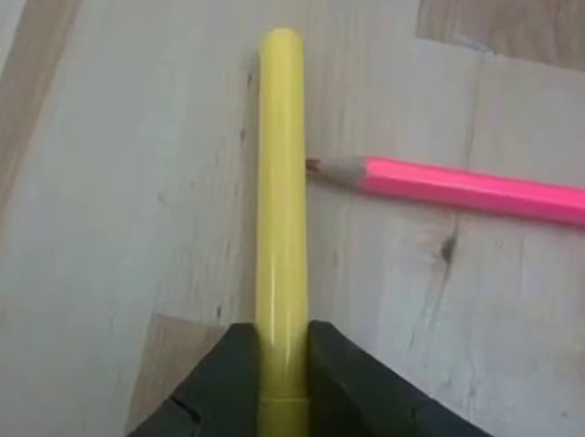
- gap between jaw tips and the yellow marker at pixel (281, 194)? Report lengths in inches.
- The yellow marker at pixel (281, 194) is 1.2 inches away.
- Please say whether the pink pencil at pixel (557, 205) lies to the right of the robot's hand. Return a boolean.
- True
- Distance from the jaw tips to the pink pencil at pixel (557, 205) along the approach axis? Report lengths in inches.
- 0.3 inches more.
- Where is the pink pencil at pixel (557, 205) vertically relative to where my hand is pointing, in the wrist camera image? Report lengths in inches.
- Jog 1.0 inches up.
